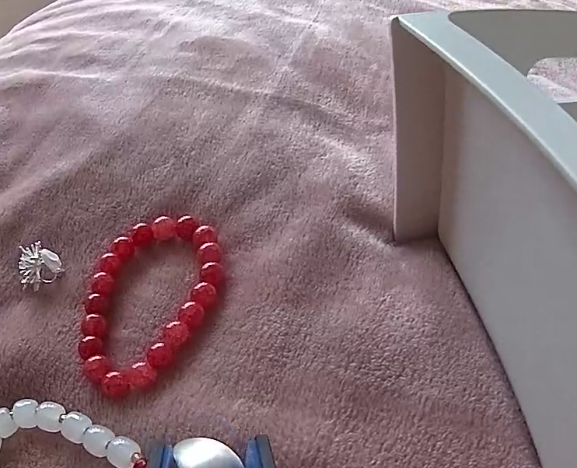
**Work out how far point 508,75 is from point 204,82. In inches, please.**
around 8 inches

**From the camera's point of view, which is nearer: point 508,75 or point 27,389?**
point 508,75

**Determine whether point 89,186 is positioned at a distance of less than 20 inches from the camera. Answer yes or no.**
yes

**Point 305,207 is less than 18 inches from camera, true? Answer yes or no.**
yes

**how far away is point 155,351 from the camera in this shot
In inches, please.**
around 6 inches

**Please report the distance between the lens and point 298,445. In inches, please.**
around 5 inches

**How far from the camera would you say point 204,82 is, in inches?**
around 10 inches

